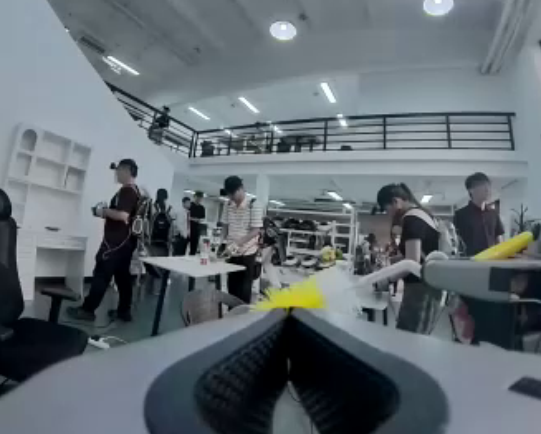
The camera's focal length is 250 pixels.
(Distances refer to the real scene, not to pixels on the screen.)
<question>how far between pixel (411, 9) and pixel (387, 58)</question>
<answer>116.8 cm</answer>
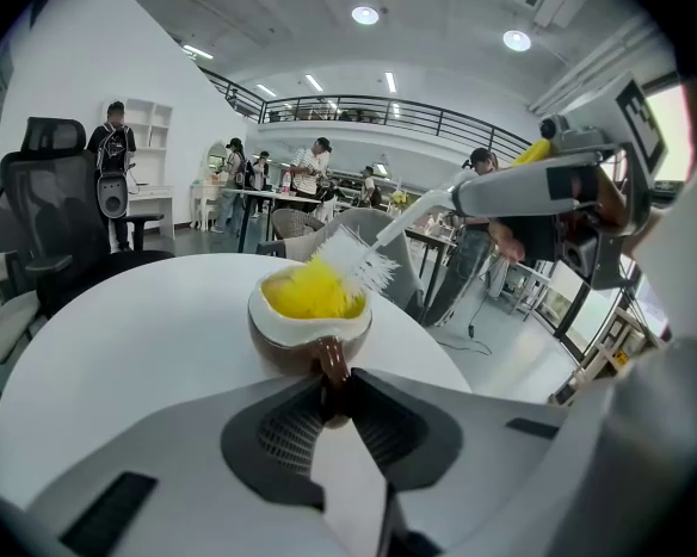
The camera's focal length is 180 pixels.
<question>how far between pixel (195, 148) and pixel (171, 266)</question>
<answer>332.1 cm</answer>
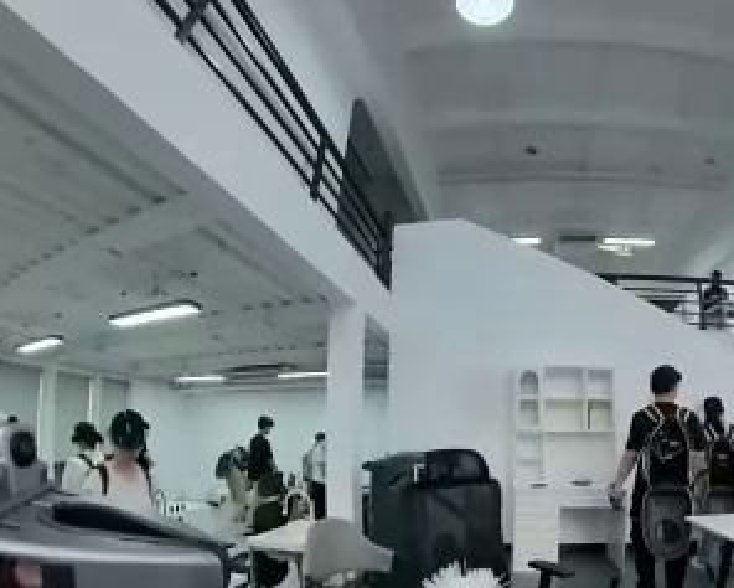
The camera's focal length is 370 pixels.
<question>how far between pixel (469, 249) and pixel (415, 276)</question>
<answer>65.5 cm</answer>
